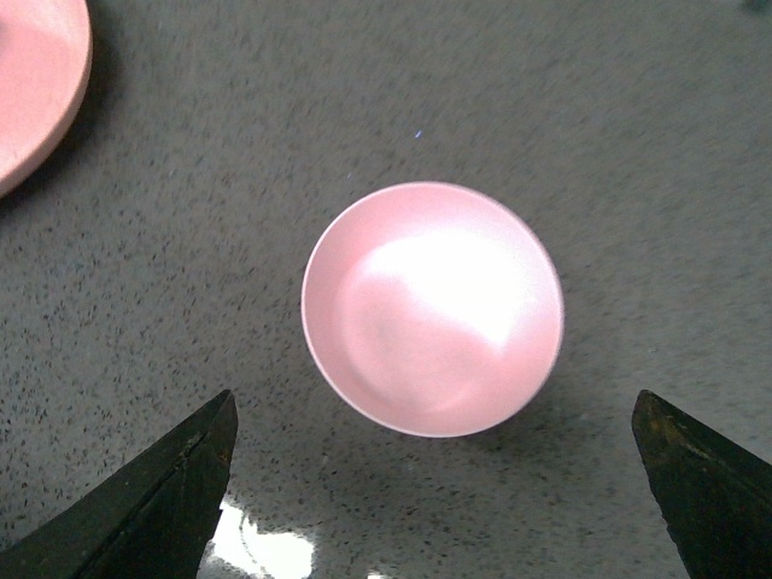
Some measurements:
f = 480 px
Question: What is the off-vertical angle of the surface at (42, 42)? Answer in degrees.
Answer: 87

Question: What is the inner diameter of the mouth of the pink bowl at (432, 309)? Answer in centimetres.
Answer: 11

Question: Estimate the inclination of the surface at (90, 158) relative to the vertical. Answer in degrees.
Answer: 90

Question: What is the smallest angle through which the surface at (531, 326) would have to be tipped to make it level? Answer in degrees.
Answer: 64

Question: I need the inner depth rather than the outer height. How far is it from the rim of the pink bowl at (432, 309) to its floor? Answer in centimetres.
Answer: 4

